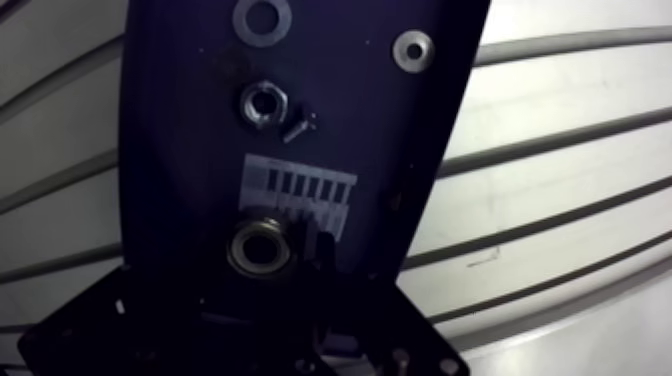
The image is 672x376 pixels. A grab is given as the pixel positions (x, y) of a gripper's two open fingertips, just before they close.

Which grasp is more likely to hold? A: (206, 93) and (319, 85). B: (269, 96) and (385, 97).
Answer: A

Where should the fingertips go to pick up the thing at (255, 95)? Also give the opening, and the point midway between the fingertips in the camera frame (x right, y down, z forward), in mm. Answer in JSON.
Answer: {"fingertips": [[222, 73], [306, 132]], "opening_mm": 43, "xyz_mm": [-27, -39, 151]}

